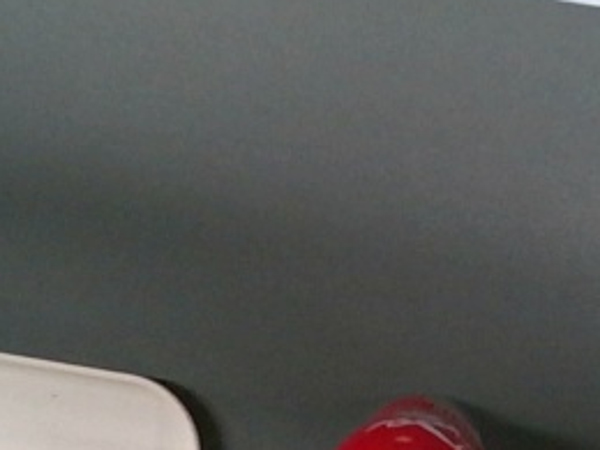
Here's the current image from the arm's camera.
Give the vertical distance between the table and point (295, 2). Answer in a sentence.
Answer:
Its height is 0.0 centimeters.
